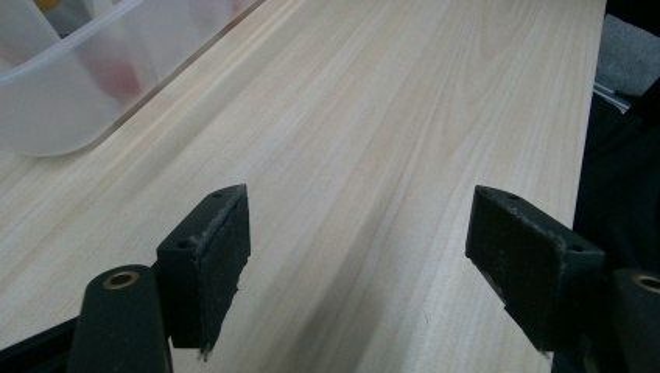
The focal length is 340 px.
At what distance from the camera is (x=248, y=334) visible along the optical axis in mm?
120

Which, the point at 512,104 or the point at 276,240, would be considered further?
the point at 512,104

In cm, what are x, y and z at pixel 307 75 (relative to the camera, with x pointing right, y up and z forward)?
(-1.1, 5.8, 17.8)

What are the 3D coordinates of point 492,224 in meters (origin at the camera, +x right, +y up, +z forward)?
(0.043, -0.010, 0.087)

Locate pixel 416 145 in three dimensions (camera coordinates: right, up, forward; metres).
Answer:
(0.044, 0.020, 0.168)

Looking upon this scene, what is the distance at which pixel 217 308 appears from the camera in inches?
2.72

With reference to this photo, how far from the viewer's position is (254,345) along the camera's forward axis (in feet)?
0.389

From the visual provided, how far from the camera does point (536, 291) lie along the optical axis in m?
0.072

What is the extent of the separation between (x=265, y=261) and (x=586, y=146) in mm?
277

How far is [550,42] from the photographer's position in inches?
8.80

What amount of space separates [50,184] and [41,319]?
0.170 ft

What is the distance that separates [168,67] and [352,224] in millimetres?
109

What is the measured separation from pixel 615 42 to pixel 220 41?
5.553 feet

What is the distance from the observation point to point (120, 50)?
0.395 feet

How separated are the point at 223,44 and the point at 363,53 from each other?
77 mm

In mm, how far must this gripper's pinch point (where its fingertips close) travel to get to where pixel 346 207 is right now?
35

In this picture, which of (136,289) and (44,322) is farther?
(44,322)

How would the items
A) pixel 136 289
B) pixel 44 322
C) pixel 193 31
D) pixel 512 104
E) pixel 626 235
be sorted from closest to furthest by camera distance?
1. pixel 136 289
2. pixel 44 322
3. pixel 193 31
4. pixel 512 104
5. pixel 626 235

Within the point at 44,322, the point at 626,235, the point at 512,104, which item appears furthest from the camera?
the point at 626,235

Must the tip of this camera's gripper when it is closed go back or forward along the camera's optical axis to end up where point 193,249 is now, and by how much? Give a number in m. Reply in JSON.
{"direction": "back", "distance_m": 0.052}

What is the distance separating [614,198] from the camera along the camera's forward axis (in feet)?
0.767

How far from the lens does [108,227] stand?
0.129 meters

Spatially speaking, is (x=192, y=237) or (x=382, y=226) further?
(x=382, y=226)

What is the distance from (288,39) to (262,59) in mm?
22

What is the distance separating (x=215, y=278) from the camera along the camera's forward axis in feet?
0.221

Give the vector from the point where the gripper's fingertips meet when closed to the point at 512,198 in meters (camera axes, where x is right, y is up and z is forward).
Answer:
(0.037, 0.003, -0.025)

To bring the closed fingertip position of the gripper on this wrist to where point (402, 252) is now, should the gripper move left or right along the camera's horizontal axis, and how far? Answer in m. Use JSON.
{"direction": "right", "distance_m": 0.020}
